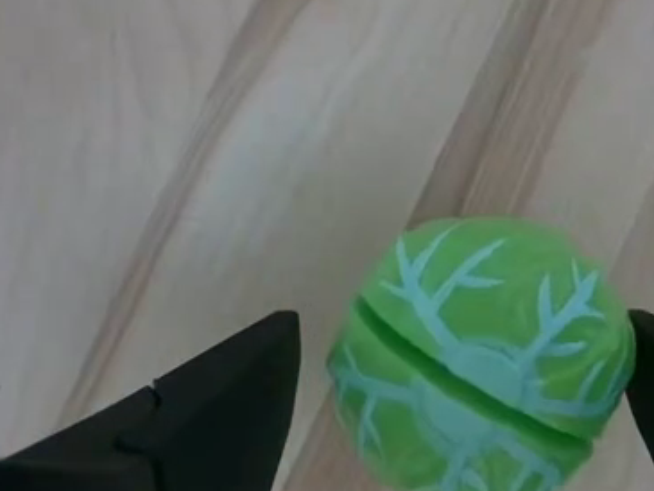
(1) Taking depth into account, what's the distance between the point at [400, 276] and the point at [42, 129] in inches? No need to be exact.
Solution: 3 inches
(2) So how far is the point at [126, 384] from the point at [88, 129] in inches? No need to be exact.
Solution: 2 inches
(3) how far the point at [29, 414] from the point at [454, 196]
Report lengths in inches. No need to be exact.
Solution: 4 inches
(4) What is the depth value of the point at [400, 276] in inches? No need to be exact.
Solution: 4 inches
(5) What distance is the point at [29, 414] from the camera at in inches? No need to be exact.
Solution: 5 inches
